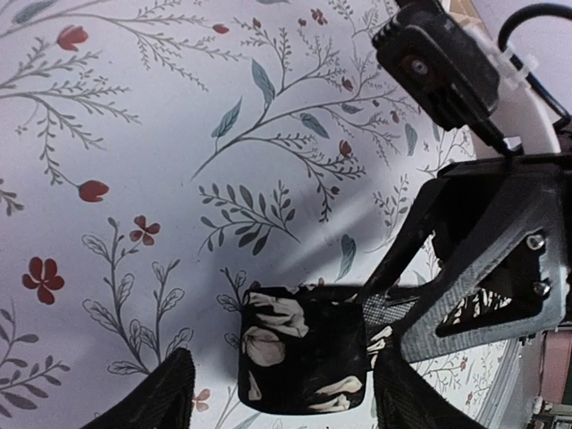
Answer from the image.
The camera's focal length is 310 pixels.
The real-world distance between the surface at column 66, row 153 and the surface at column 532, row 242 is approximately 18 cm.
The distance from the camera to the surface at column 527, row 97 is 10 cm.
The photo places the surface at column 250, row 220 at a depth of 14 cm.
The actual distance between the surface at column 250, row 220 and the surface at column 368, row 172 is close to 10 cm.
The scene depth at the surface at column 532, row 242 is 9 cm.
